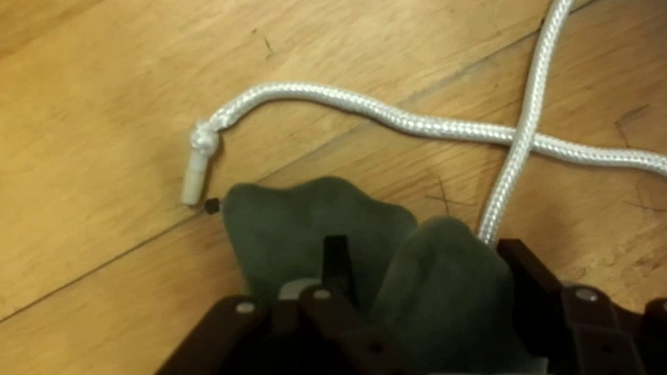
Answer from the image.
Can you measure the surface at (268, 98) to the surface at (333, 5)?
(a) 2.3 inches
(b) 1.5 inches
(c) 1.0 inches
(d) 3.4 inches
b

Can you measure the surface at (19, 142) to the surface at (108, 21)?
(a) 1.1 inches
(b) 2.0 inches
b

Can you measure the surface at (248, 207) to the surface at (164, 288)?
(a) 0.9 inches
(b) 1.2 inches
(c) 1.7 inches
c

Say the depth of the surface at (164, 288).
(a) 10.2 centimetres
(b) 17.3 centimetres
b

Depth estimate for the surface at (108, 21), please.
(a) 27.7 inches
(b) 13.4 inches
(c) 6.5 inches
c

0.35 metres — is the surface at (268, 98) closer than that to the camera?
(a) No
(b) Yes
b

